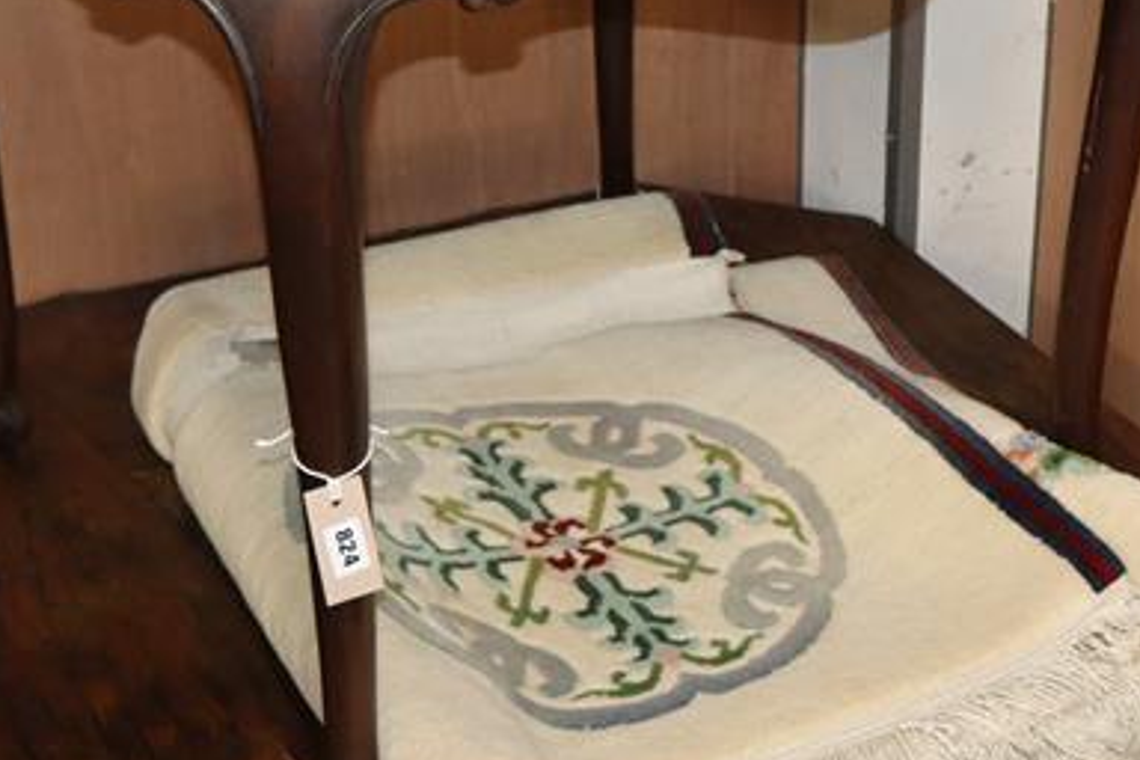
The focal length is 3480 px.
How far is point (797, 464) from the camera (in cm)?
200.7
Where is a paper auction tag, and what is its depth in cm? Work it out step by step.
Location: (342, 541)
Edge pixels: (333, 482), (354, 598)
Size in the image = sqrt((354 - 333)**2 + (598 - 482)**2) = 118 px
True size ~ 5.6 cm
Depth = focal length * true size / size in the image = 3480 * 5.6 / 118 = 165.2 cm
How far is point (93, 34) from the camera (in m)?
2.279
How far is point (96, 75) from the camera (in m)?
2.293
